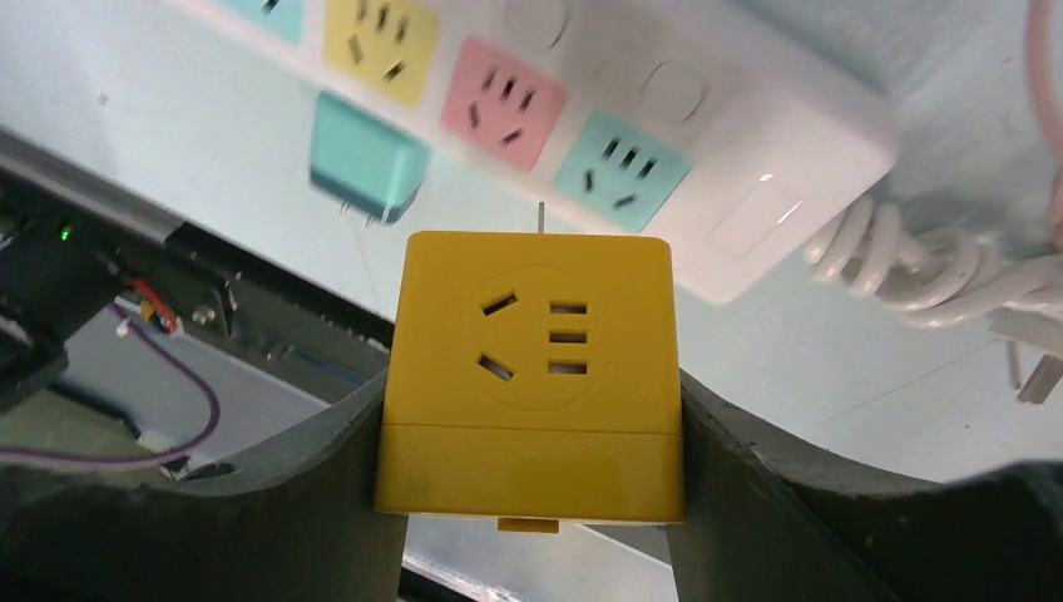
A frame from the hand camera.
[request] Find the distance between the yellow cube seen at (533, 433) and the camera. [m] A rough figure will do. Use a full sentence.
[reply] From where the picture was taken, the yellow cube seen at (533, 433) is about 0.10 m away.
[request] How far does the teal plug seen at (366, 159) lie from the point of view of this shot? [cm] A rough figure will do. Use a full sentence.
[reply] The teal plug seen at (366, 159) lies at roughly 20 cm from the camera.
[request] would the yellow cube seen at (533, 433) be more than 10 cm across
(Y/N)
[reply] N
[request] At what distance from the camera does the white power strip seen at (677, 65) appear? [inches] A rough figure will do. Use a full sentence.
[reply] The camera sees the white power strip seen at (677, 65) at a depth of 6 in.
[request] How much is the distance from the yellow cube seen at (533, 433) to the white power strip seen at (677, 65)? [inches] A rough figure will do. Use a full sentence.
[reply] Measured in 3D, the distance from the yellow cube seen at (533, 433) to the white power strip seen at (677, 65) is 4 in.
